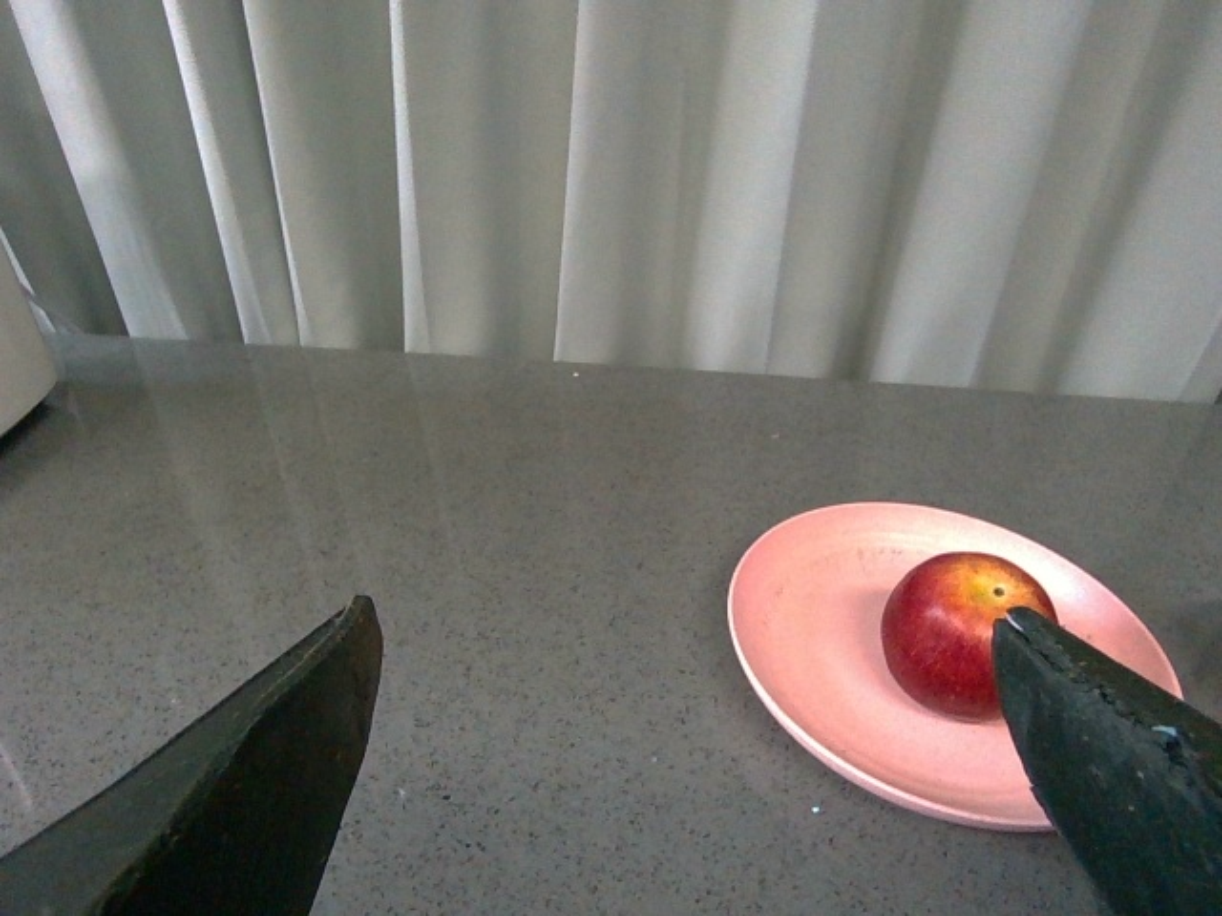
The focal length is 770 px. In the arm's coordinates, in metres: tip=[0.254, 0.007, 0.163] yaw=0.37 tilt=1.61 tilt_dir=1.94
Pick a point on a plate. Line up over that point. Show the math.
Plate: pixel (812, 582)
Where the gripper would land: below the image
Error right in the image: about 0.123 m
Error up in the image: about 0.301 m
Image right, in the arm's axes = (cos(yaw), sin(yaw)) = (cos(0.37), sin(0.37)) = (0.932, 0.362)
Image up, in the arm's axes = (-sin(yaw), cos(yaw)) = (-0.362, 0.932)
Move = error right * image right + error up * image up = 0.123 * (0.932, 0.362) + 0.301 * (-0.362, 0.932) = (0.006, 0.325) m
New position = tip + move = (0.254, 0.007) + (0.006, 0.325) = (0.260, 0.332) m
Length of the move = sqrt(0.006^2 + 0.325^2) = 0.325 m
Lined up already (within 0.02 m)? 0.325 >= 0.02, so no
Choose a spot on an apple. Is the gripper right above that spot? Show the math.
Apple: pixel (944, 605)
Where the gripper would land: below the image
Error right in the image: about 0.156 m
Error up in the image: about 0.208 m
Image right, in the arm's axes = (cos(yaw), sin(yaw)) = (cos(0.37), sin(0.37)) = (0.932, 0.362)
Image up, in the arm's axes = (-sin(yaw), cos(yaw)) = (-0.362, 0.932)
Move = error right * image right + error up * image up = 0.156 * (0.932, 0.362) + 0.208 * (-0.362, 0.932) = (0.070, 0.250) m
New position = tip + move = (0.254, 0.007) + (0.070, 0.250) = (0.324, 0.257) m
Length of the move = sqrt(0.070^2 + 0.250^2) = 0.260 m
Lined up (within 0.02 m)? 0.260 >= 0.02, so no
